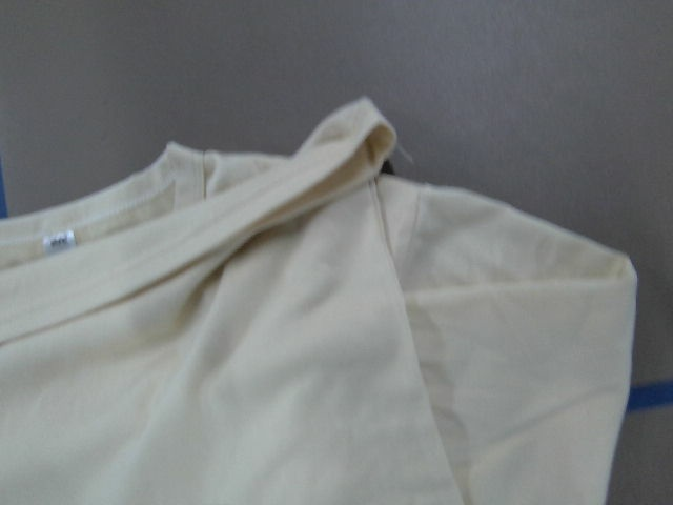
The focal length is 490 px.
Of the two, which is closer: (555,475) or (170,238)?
(555,475)

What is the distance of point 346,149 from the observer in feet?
0.756

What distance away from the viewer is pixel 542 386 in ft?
0.673

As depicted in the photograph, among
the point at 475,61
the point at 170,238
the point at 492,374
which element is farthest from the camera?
the point at 170,238

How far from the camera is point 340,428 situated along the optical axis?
0.217 m

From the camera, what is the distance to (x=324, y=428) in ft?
0.716

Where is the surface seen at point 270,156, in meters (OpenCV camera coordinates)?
(-0.034, -0.048, 0.246)

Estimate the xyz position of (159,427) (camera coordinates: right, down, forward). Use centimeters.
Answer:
(-8.9, 8.8, 24.1)

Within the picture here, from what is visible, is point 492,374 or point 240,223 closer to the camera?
point 492,374

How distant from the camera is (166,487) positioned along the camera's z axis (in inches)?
9.34

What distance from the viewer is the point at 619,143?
0.209 metres

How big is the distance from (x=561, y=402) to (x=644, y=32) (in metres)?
0.165

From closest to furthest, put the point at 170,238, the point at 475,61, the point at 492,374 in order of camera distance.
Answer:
the point at 492,374, the point at 475,61, the point at 170,238

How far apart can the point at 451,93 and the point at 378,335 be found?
0.117 m

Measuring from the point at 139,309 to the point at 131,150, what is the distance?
0.087m

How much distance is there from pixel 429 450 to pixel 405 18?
0.658 feet

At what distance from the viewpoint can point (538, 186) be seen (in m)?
0.215

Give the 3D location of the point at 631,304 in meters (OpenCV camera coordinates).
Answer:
(0.122, 0.022, 0.202)

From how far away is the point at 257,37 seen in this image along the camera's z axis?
0.254 m

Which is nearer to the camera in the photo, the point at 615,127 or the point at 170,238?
the point at 615,127

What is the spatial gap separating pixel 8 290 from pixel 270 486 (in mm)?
182

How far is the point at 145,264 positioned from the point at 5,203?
0.104 metres

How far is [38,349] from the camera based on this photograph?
261mm
